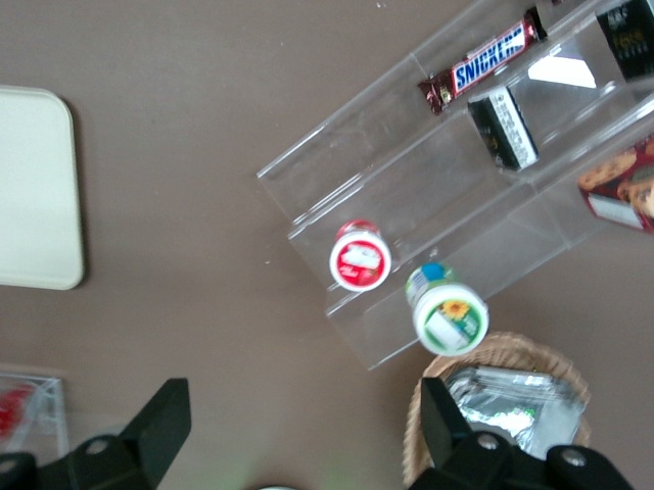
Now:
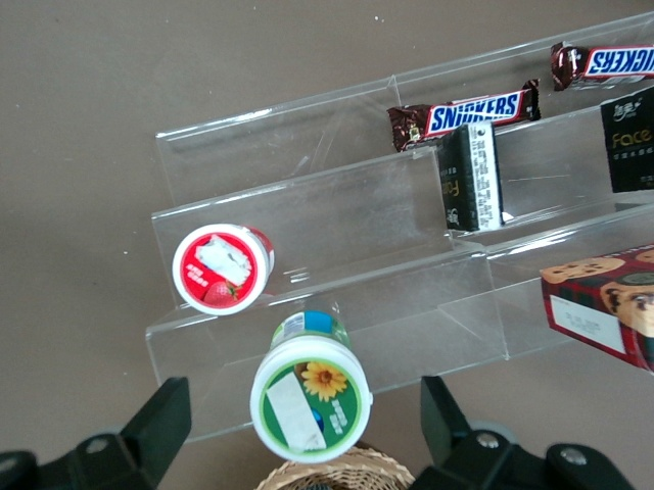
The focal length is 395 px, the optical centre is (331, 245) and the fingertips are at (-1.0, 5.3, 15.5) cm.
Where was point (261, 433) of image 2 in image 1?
[429, 347]
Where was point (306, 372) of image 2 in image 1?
[443, 309]
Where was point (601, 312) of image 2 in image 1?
[622, 206]
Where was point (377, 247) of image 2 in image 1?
[449, 198]
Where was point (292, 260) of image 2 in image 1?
[393, 231]
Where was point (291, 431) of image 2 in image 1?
[446, 341]
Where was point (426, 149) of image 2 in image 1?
[461, 112]
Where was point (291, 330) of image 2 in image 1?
[419, 284]
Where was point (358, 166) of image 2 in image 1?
[414, 147]
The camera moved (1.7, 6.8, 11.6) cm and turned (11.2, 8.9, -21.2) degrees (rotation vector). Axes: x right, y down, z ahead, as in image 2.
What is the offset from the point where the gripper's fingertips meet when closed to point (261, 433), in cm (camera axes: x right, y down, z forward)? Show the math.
In image 1: (429, 347)
Lens distortion: small
Corrected for the turn = (429, 347) rotated by (-11.2, -8.9, 21.2) degrees = (312, 450)
Shift in x = 312 - 261 = 51 px
Pixels from centre = 312 - 331 = -19 px
Depth = (focal length * move right - pixels from centre * move ahead) / shift = (395 * 1.7 - (-19) * 11.6) / 51 = (671.5 - (-220.4)) / 51 = 891.9 / 51 = 17.5 cm
Right of the camera = (x - centre x) * depth / focal length = (261 - 331) * 17.5 / 395 = -3.1 cm
Down from the camera = (y - centre y) * depth / focal length = (433 - 245) * 17.5 / 395 = 8.3 cm
From the fingertips = (right, down, depth) - fingertips = (-3.1, 8.3, 17.5) - (-1.0, 5.3, 15.5) = (-2.1, 3.0, 2.0) cm
Between the fingers? no
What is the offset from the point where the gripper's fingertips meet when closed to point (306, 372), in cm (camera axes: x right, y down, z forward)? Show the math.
In image 1: (443, 309)
Lens distortion: small
Corrected for the turn = (443, 309) rotated by (-11.2, -8.9, 21.2) degrees = (339, 414)
Shift in y = 414 - 372 = 42 px
Pixels from centre = 414 - 245 = 169 px
Depth = (focal length * move down - pixels from centre * move ahead) / shift = (395 * 6.8 - 169 * 11.6) / 42 = (2686 - 1960.4) / 42 = 725.6 / 42 = 17.3 cm
Right of the camera = (x - centre x) * depth / focal length = (306 - 331) * 17.3 / 395 = -1.1 cm
Down from the camera = (y - centre y) * depth / focal length = (372 - 245) * 17.3 / 395 = 5.6 cm
From the fingertips = (right, down, depth) - fingertips = (-1.1, 5.6, 17.3) - (-1.0, 5.3, 15.5) = (-0.1, 0.3, 1.8) cm
Between the fingers? no
